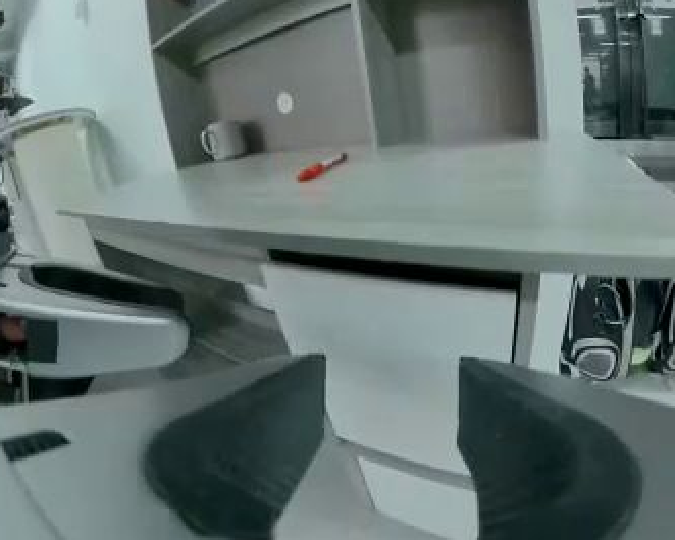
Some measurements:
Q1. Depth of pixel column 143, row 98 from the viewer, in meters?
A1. 1.002 meters

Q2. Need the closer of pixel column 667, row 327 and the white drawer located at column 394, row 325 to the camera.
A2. The white drawer located at column 394, row 325

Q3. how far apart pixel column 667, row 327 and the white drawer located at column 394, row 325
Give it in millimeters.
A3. 853 millimeters

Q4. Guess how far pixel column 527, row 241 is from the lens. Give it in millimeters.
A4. 118 millimeters

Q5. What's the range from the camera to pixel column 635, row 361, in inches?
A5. 23.1 inches

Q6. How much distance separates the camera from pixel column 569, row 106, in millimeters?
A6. 363 millimeters

